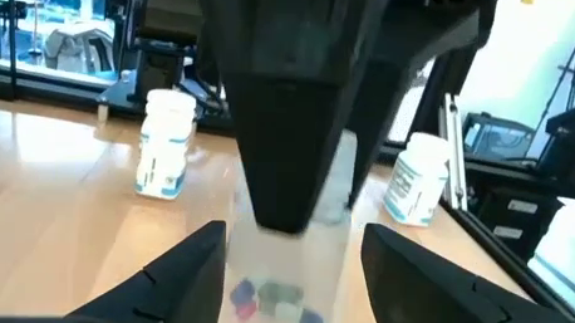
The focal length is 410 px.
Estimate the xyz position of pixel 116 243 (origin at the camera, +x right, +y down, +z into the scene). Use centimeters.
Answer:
(-11.8, 5.6, 26.9)

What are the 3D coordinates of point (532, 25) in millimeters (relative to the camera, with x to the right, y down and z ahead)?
(1619, -897, 2809)

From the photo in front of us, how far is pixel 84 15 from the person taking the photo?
9.061 ft

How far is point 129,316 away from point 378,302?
0.06m

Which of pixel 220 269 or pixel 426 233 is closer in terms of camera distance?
pixel 220 269

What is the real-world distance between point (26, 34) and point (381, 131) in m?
3.18

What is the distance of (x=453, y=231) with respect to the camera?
0.42 m

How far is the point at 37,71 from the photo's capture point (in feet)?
1.75

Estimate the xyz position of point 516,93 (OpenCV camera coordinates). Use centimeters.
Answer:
(162.5, -48.1, 300.7)

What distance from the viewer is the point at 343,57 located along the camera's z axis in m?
0.08

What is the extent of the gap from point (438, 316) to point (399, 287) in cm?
1.5

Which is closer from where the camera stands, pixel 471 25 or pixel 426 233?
pixel 471 25

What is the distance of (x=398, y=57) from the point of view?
0.412 ft

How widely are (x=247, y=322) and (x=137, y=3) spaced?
43.2 centimetres

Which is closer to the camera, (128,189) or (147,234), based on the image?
(147,234)

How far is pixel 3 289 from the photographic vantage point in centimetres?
20.6

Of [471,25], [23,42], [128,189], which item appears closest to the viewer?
[471,25]

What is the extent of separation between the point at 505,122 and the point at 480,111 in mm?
193

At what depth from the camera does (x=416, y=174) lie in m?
0.39

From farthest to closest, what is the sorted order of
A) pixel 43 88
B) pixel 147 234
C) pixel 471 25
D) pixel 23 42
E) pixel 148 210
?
pixel 23 42 → pixel 43 88 → pixel 148 210 → pixel 147 234 → pixel 471 25

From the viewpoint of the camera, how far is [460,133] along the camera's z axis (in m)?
0.52

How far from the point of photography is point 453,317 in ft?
0.21

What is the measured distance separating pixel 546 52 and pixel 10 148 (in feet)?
10.82
